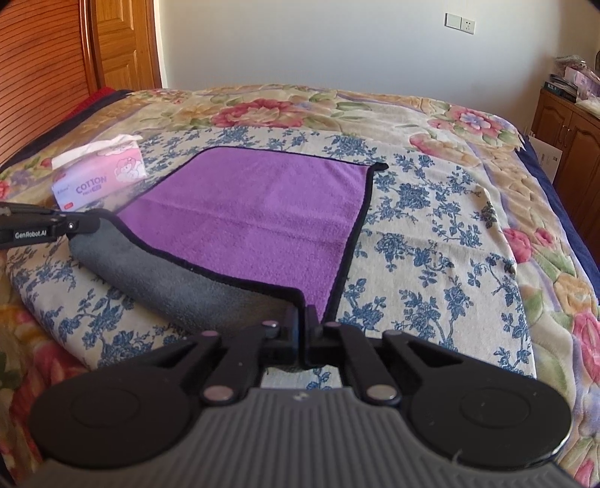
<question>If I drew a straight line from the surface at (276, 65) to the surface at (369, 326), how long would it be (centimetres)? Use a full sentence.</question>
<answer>As the crow flies, the surface at (276, 65) to the surface at (369, 326) is 171.7 cm.</answer>
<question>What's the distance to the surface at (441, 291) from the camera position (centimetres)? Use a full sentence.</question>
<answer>The range from the camera to the surface at (441, 291) is 23.0 cm.</answer>
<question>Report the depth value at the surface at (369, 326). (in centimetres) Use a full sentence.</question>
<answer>Measured from the camera, the surface at (369, 326) is 20.5 cm away.</answer>
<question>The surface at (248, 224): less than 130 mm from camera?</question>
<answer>nope</answer>
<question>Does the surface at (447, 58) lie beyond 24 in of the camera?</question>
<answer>yep</answer>
